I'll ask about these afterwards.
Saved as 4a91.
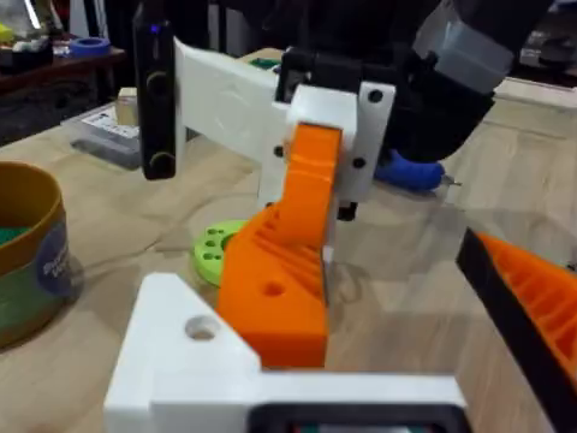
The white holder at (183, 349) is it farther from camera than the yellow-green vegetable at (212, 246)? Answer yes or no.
no
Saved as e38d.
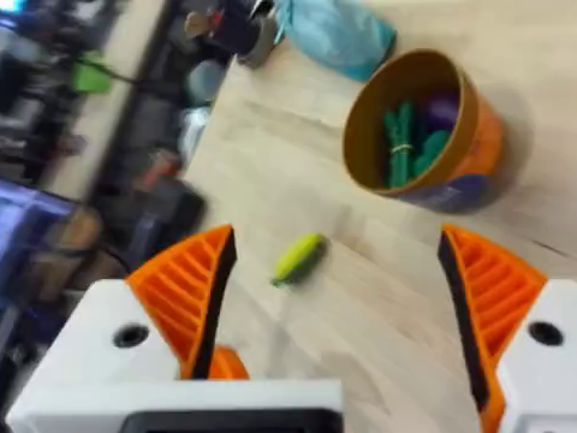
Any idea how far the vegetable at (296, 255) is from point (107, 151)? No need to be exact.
About 99 in, straight-line.
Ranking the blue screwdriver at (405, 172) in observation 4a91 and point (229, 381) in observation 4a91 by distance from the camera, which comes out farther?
It's the blue screwdriver at (405, 172) in observation 4a91.
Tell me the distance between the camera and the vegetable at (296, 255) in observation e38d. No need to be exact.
Roughly 23 in.
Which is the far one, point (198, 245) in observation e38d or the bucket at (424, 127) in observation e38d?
Looks like the bucket at (424, 127) in observation e38d.
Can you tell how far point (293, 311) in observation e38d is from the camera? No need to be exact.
The camera is 23 in from point (293, 311) in observation e38d.
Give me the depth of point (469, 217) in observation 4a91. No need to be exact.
Around 21 in.
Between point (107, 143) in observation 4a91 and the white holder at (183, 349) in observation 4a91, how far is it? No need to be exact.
Best guess: 21 in.
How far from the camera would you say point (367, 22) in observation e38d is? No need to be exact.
Its depth is about 21 in.
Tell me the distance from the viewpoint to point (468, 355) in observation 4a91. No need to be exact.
I'd say 14 in.
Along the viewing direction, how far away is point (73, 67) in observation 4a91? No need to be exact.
44 in or so.
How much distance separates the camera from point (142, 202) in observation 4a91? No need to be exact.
The camera is 19 in from point (142, 202) in observation 4a91.
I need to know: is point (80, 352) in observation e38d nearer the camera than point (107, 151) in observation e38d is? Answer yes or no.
yes
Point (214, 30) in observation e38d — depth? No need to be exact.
Its depth is about 32 in.
